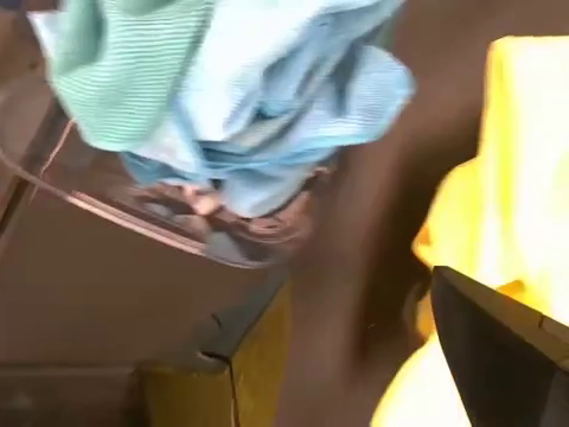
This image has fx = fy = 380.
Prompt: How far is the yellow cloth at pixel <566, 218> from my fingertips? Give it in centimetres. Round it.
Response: 11

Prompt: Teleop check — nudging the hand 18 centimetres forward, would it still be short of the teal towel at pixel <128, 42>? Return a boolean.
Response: false

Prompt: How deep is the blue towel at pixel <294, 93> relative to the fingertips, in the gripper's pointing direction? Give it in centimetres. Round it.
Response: 8

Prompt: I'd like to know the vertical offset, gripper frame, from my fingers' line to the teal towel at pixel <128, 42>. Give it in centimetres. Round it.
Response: up by 7

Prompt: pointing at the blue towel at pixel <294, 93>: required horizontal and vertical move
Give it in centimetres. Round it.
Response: left by 2, then up by 5

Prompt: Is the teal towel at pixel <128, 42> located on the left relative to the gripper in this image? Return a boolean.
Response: true

